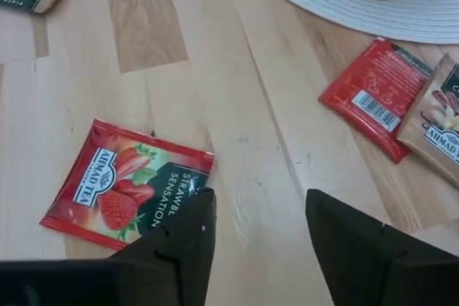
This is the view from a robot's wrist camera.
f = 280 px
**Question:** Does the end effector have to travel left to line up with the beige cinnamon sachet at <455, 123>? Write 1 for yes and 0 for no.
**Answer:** 0

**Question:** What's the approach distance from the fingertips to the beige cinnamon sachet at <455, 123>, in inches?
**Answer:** about 2.9 in

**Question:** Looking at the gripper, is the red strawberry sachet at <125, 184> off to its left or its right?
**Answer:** left

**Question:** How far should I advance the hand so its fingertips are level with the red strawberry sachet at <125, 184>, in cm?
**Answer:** about 4.5 cm

